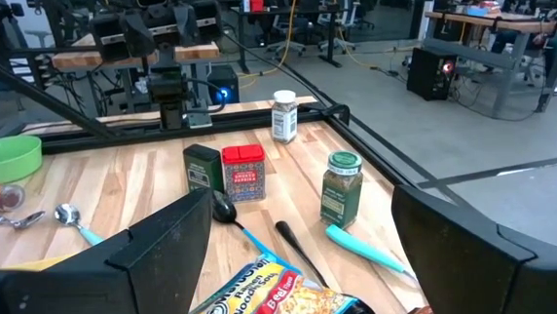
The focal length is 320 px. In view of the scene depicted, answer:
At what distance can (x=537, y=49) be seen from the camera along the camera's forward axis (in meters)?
2.845

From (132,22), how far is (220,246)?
33.3cm

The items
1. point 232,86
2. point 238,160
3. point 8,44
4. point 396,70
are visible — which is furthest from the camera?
point 396,70

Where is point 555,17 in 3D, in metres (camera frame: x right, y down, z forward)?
(2.438, -1.228, 2.729)

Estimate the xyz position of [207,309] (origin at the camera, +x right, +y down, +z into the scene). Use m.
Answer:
(-0.068, 0.146, 0.307)

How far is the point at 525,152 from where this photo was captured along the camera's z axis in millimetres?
2437

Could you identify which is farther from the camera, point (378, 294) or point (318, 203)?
point (318, 203)

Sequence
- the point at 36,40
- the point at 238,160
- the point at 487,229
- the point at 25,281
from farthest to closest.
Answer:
the point at 36,40 > the point at 238,160 > the point at 487,229 > the point at 25,281

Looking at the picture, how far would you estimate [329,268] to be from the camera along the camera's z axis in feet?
1.316

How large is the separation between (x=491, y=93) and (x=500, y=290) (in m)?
3.826

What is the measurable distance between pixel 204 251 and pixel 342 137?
65.0cm

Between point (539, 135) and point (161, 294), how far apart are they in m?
3.477

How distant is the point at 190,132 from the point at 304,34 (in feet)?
15.555

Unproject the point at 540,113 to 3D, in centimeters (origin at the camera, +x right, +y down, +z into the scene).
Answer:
(262.8, -43.3, 312.1)

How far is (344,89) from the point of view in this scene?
3799 mm

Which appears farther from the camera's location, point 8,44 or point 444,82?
point 444,82

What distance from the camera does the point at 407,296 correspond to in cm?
36.4

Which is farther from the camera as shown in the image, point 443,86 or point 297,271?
point 443,86

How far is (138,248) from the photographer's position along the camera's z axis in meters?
0.067

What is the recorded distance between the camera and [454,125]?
2.876 meters

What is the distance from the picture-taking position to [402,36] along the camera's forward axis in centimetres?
554.4

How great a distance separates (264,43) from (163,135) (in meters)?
4.433

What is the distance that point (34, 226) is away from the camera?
0.466 m
